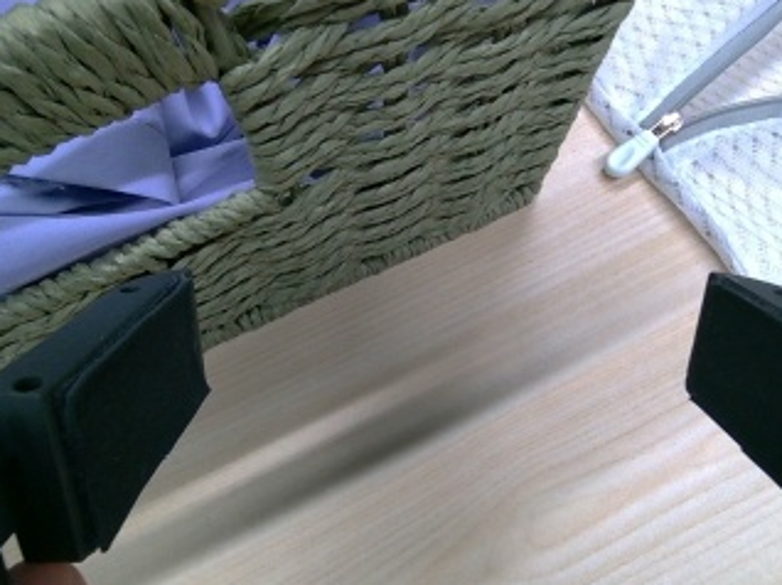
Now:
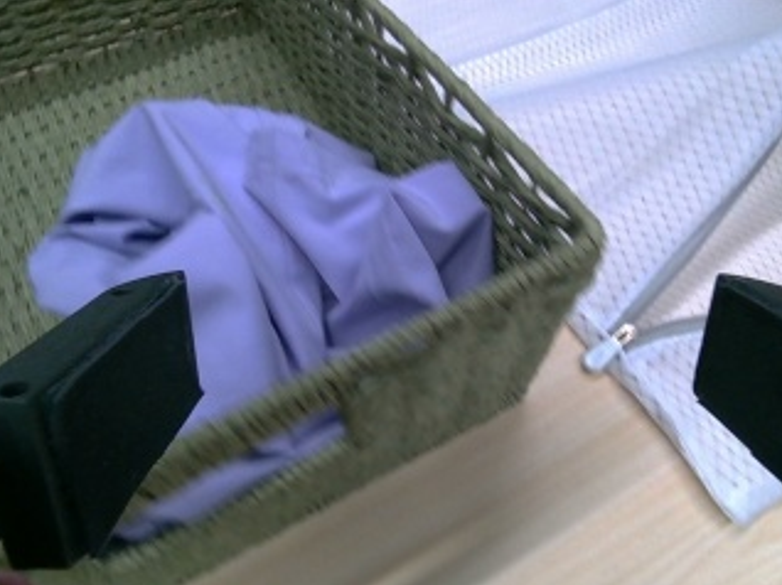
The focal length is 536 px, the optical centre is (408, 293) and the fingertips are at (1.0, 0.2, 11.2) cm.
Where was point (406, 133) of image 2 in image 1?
out of view
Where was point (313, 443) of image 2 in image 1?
[212, 197]
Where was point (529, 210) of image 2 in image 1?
out of view
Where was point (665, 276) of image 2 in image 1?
[728, 54]
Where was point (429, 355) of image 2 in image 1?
[391, 36]
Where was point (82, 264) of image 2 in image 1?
out of view
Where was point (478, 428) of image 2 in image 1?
[470, 235]
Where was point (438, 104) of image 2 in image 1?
out of view
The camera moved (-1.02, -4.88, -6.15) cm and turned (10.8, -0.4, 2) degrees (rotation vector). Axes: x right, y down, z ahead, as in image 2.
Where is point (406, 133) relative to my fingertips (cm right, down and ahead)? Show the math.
Match in image 1: out of view, so can't triangulate
Depth by eye ~ 24.6 cm
Right of the camera = (x - centre x) * depth / focal length = (406 - 408) * 24.6 / 536 = -0.1 cm
Down from the camera = (y - centre y) * depth / focal length = (133 - 293) * 24.6 / 536 = -7.3 cm
From the fingertips = (right, down, depth) - fingertips = (-0.1, -7.3, 24.6) - (1.0, 0.2, 11.2) = (-1.1, -7.5, 13.4) cm
Between the fingers? no
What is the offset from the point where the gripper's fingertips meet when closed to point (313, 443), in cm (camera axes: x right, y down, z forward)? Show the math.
Match in image 1: (212, 197)
Lens distortion: small
Without the rotation = (212, 197) rotated by (-10.8, 0.4, -2) degrees = (218, 306)
Disparity in y = 306 - 443 = -137 px
Pixels from centre = 306 - 293 = 13 px
Depth = (focal length * move down - pixels from centre * move ahead) / disparity = (536 * (-4.88) - 13 * (-6.15)) / (-137) = (-2615.68 - (-79.95)) / (-137) = -2535.73 / (-137) = 18.5 cm
Right of the camera = (x - centre x) * depth / focal length = (313 - 408) * 18.5 / 536 = -3.3 cm
Down from the camera = (y - centre y) * depth / focal length = (443 - 293) * 18.5 / 536 = 5.2 cm
From the fingertips = (right, down, depth) - fingertips = (-3.3, 5.2, 18.5) - (1.0, 0.2, 11.2) = (-4.3, 5.0, 7.3) cm
Between the fingers? no
